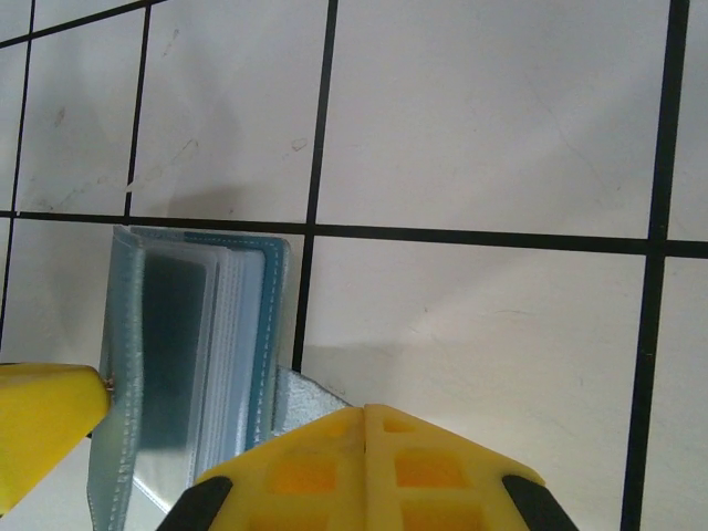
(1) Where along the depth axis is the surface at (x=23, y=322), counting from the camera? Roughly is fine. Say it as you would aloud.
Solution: two hundred thirty-two millimetres
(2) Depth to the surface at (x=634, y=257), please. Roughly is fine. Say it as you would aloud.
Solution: one hundred six millimetres
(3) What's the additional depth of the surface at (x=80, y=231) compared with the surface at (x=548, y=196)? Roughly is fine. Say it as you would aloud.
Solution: ninety-six millimetres
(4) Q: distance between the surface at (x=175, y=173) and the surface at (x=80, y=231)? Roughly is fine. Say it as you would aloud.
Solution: sixty-nine millimetres
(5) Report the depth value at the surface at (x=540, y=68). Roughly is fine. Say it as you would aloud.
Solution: one hundred eighteen millimetres
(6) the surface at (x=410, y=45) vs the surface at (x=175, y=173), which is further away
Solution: the surface at (x=175, y=173)
